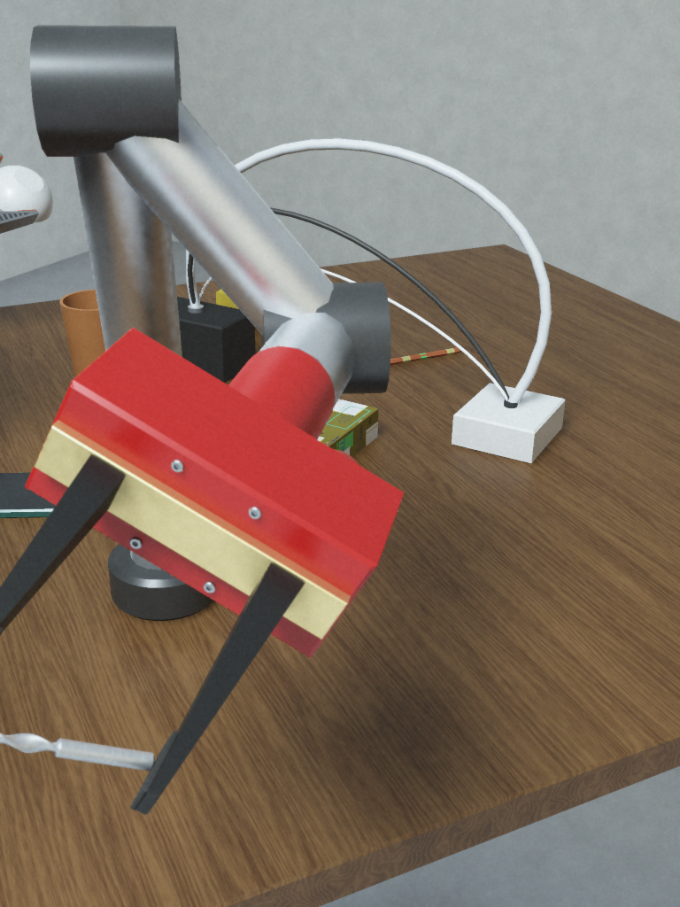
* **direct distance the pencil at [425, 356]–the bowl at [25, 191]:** 49.8 cm
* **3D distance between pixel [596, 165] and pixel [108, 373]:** 344.2 cm
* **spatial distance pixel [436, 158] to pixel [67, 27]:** 349.2 cm
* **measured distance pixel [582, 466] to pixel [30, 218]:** 68.0 cm
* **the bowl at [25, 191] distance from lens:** 120.6 cm
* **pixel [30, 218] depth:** 119.9 cm
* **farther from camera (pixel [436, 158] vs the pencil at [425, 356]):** Pixel [436, 158]
